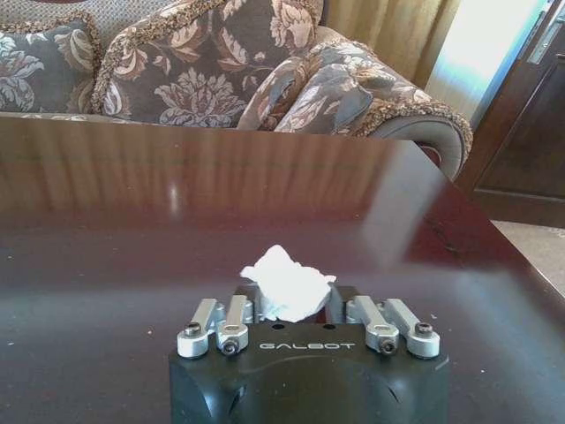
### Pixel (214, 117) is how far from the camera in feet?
4.1

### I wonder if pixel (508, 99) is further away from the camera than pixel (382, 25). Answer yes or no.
no

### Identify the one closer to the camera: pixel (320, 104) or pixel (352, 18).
pixel (320, 104)

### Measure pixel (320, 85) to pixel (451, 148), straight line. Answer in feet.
1.2

